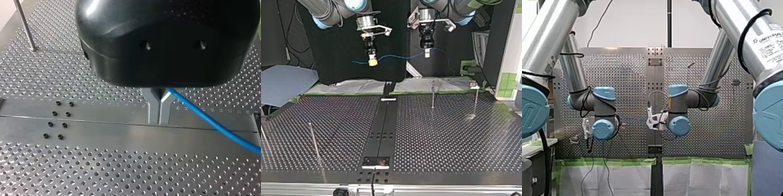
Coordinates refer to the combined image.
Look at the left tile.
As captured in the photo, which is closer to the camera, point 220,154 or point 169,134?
point 220,154

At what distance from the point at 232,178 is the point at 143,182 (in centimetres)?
16.8

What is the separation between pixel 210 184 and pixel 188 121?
0.143 m

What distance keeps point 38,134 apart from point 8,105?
118 millimetres

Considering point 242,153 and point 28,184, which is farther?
point 242,153

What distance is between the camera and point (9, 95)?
602 millimetres

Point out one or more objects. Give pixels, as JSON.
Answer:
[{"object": "blue cable", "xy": [226, 131]}]

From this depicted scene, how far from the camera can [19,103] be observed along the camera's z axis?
58.3 centimetres

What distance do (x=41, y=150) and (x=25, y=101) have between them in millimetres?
144

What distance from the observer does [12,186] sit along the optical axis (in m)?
0.452

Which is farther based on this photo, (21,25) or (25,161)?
(21,25)

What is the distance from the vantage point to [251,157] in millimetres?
482

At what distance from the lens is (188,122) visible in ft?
1.778

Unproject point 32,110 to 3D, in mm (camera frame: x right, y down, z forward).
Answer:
(-220, 29, 570)

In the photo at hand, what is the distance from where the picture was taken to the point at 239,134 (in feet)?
1.710

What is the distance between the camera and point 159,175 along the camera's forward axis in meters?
0.460

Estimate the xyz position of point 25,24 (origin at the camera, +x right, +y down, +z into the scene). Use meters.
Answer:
(-0.269, -0.190, 0.659)

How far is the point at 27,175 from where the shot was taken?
0.469m
